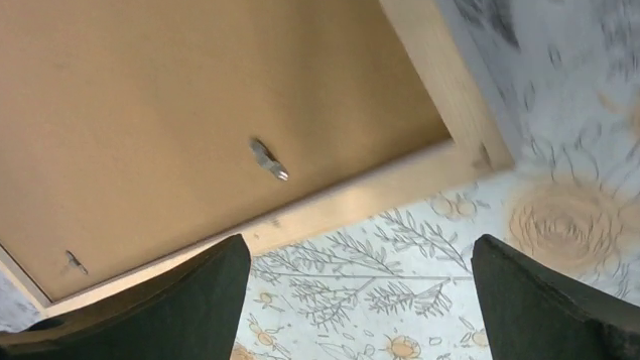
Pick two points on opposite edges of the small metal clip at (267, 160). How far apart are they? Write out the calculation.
Real size ≈ 2.4 cm
Opposite edges: (250, 142), (285, 179)
Size in pixels = √((285 − 250)² + (179 − 142)²) = 51 px
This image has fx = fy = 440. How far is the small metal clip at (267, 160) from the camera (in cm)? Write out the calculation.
Depth = focal length × real size / size in pixels = 440 × 2.4 / 51 = 20.7 cm
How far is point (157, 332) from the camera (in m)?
0.084
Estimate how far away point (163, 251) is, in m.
0.275
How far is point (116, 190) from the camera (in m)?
0.272
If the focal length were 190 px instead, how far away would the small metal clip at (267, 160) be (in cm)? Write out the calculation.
Depth = focal length × real size / size in pixels = 190 × 2.4 / 51 = 8.9 cm
